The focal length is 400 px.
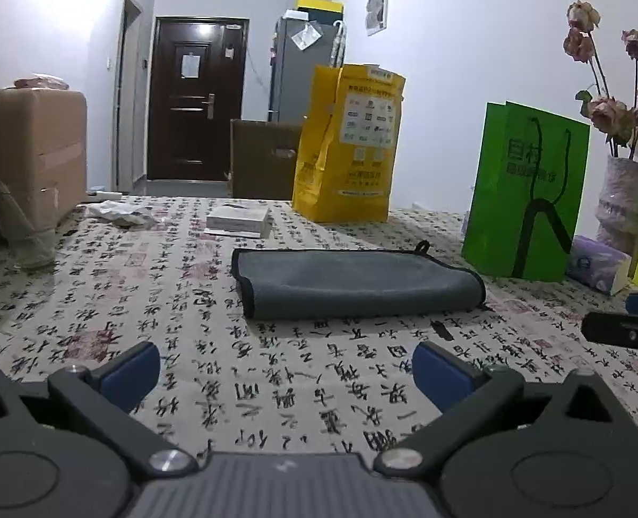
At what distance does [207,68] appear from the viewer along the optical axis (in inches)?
166.70

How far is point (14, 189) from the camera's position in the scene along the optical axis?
0.401 metres

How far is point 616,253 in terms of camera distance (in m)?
0.556

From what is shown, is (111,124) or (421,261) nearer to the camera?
(421,261)

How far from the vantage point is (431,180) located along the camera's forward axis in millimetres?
1749

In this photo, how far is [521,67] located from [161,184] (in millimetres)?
4112

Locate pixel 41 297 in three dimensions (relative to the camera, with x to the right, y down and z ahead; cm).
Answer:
(-29.9, 4.4, 35.3)

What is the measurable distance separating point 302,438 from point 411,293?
23.0 centimetres

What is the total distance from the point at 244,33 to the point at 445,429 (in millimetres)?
5028

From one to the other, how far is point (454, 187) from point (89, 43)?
2601mm

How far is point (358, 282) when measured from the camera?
448mm

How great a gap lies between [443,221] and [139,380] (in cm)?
87.1

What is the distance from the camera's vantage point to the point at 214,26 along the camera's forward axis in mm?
4079

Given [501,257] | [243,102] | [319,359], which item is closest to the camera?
[319,359]

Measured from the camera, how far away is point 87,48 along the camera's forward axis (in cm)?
217.3

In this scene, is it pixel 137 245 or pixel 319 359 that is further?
pixel 137 245

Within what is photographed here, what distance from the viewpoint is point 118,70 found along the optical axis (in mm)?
3024

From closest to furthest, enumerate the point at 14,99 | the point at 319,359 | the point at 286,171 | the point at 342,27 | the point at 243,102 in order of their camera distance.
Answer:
the point at 319,359 < the point at 14,99 < the point at 286,171 < the point at 342,27 < the point at 243,102

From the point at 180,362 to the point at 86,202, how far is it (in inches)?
23.44

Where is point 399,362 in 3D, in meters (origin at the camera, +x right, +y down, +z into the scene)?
(0.073, 0.093, 0.343)

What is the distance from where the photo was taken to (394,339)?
0.380m

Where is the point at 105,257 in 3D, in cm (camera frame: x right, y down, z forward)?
(-28.5, -0.1, 47.8)

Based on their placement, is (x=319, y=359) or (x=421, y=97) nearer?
(x=319, y=359)
